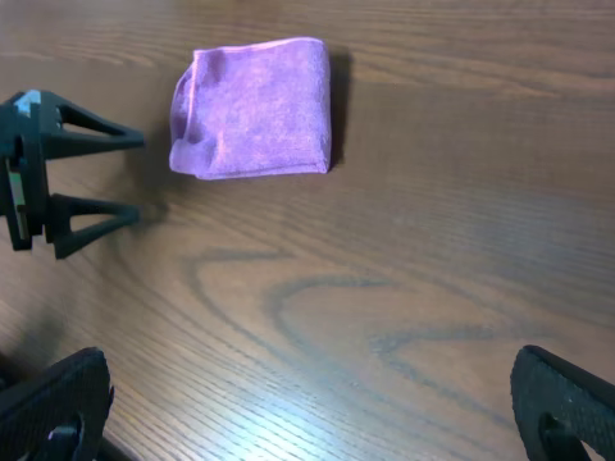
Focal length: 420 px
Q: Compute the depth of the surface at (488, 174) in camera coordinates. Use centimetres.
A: 31.7
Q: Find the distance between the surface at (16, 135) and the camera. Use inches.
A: 11.2
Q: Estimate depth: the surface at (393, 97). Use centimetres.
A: 37.4
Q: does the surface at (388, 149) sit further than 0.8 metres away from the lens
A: no
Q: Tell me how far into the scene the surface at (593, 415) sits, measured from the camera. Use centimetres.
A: 6.6
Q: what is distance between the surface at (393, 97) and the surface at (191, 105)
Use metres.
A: 0.190
